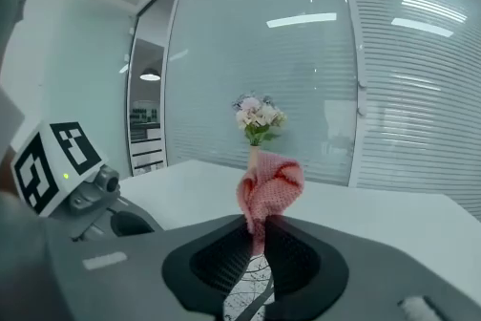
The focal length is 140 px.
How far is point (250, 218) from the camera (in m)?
0.10
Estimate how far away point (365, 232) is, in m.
0.24
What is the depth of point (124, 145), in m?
1.22
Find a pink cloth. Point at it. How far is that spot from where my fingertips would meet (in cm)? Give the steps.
Where the fingertips would meet: pixel (250, 210), depth ≈ 10.7 cm
Pink cloth: pixel (269, 187), depth ≈ 10.6 cm
Ahead = object depth - fingertip depth = 10.6 - 10.7 = -0.1 cm
Right of the fingertips ≈ 1.5 cm
Down from the fingertips ≈ -1.9 cm
Straight-line distance = √(ahead² + right² + down²) = √((-0.1)² + 1.5² + (-1.9)²) = 2.4 cm
